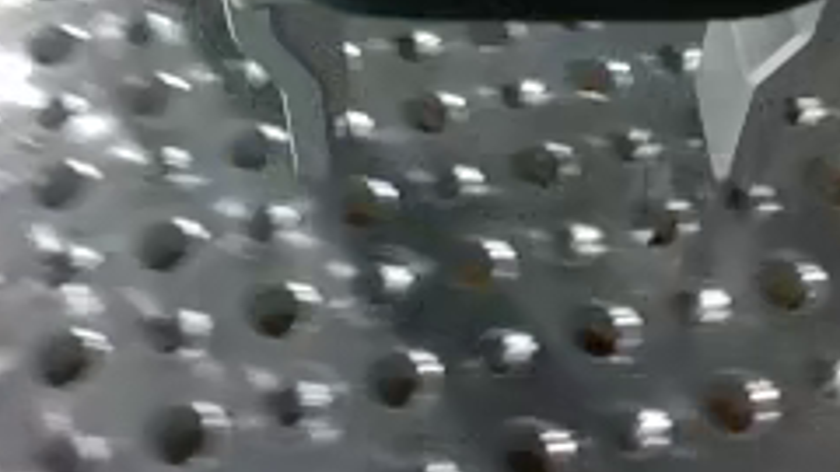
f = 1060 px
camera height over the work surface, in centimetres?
13.7 centimeters
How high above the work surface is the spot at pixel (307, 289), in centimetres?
0.0 centimeters
